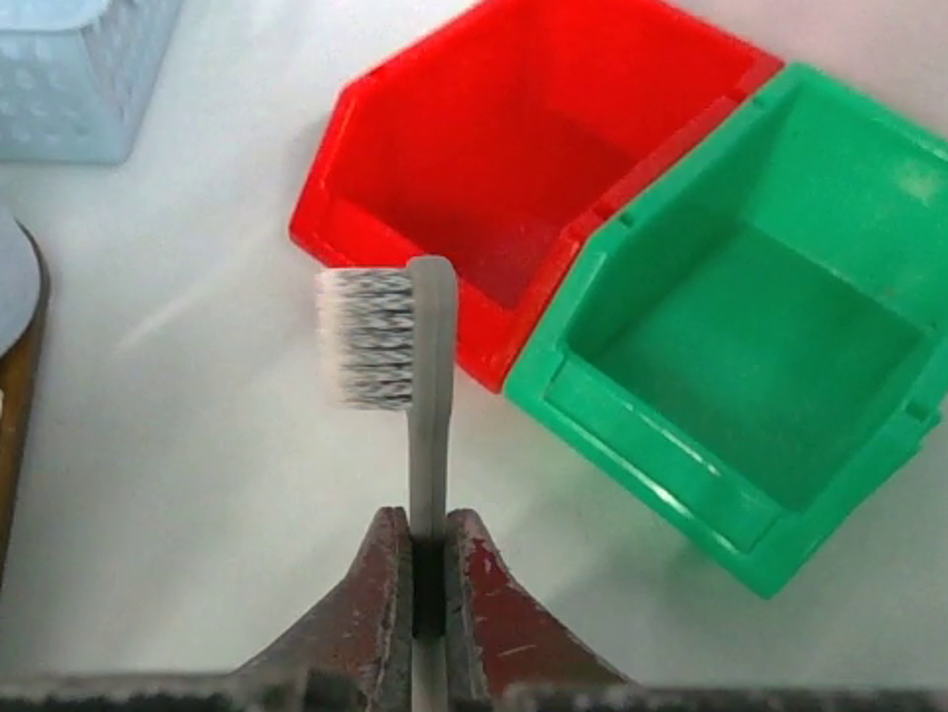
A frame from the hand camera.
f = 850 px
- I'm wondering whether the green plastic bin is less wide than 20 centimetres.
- Yep
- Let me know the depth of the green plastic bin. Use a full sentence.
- The green plastic bin is at a depth of 37 centimetres.
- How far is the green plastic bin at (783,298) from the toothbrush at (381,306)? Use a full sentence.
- The distance from the green plastic bin at (783,298) to the toothbrush at (381,306) is 32 centimetres.
